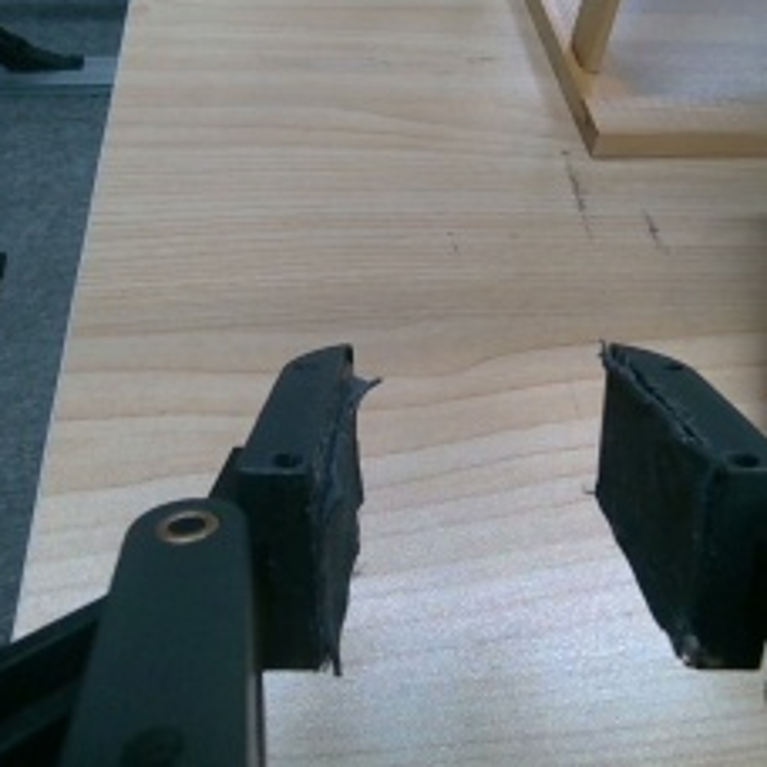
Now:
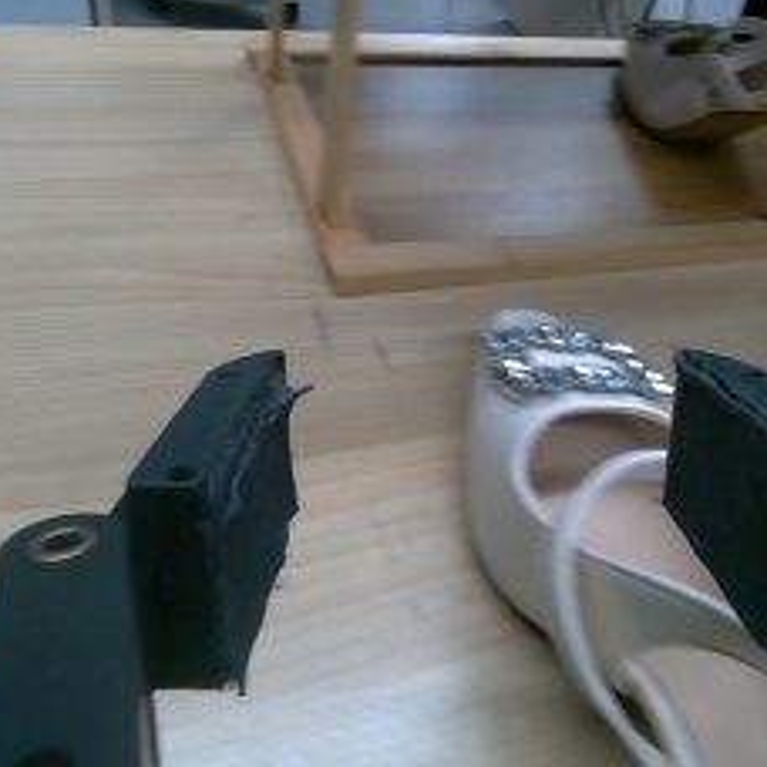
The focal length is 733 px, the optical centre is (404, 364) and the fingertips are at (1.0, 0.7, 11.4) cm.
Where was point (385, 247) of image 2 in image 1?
[655, 103]
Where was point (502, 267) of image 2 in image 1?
out of view
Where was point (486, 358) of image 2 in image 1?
out of view
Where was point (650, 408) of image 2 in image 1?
out of view
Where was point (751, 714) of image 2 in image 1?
out of view
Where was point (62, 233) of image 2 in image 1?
[276, 66]
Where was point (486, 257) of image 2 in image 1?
out of view
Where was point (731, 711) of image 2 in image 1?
out of view
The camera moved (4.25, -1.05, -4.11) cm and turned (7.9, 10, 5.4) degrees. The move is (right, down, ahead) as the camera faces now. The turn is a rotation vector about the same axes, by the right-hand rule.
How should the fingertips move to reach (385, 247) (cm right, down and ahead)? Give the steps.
In image 1: (655, 103)
Lens distortion: small
With the camera's turn undone = (655, 103) rotated by (-7.9, -10, -5.4) degrees = (493, 205)
Parallax in x = 493 - 385 = 108 px
Pixels from centre = 493 - 404 = 89 px
Depth = (focal length * move right - pixels from centre * move ahead) / parallax = (733 * 4.25 - 89 * (-4.11)) / 108 = (3115.25 - (-365.79)) / 108 = 3481.04 / 108 = 32.2 cm
Right of the camera = (x - centre x) * depth / focal length = (385 - 404) * 32.2 / 733 = -0.8 cm
Down from the camera = (y - centre y) * depth / focal length = (247 - 364) * 32.2 / 733 = -5.1 cm
Offset = (right, down, depth) - fingertips = (-0.8, -5.1, 32.2) - (1.0, 0.7, 11.4) = (-1.8, -5.8, 20.8) cm
If I closed now, would that point be between the fingertips? no
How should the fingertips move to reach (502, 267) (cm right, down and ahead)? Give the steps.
In image 1: out of view, so can't triangulate
Estimated depth ~ 32.1 cm
Right of the camera = (x - centre x) * depth / focal length = (502 - 404) * 32.1 / 733 = 4.3 cm
Down from the camera = (y - centre y) * depth / focal length = (267 - 364) * 32.1 / 733 = -4.2 cm
Offset = (right, down, depth) - fingertips = (4.3, -4.2, 32.1) - (1.0, 0.7, 11.4) = (3.3, -4.9, 20.7) cm
If I closed now, would that point be between the fingertips? no
